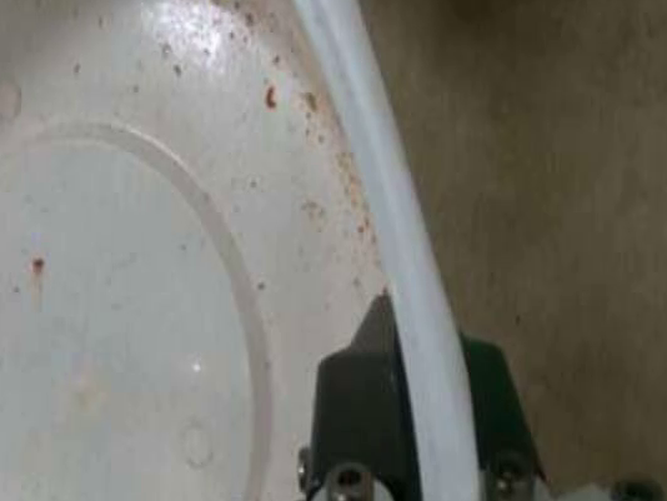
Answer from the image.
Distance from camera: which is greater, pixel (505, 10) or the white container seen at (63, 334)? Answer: pixel (505, 10)
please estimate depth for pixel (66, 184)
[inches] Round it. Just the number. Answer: 7
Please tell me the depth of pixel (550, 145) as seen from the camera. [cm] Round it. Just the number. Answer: 69
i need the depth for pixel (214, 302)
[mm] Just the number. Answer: 167
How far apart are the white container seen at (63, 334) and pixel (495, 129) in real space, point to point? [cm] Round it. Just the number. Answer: 61
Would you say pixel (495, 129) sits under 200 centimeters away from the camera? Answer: yes
